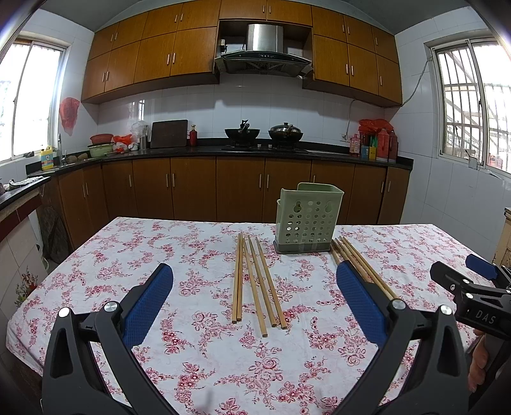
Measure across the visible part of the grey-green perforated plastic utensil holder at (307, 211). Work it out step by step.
True span ~ 15.3 cm
Opposite edges: (306, 252), (311, 183)
Span in pixels = sqrt((311 - 306)**2 + (252 - 183)**2) = 69 px
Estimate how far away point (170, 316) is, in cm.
22.8
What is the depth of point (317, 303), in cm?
27.1
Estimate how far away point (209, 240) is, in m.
0.437
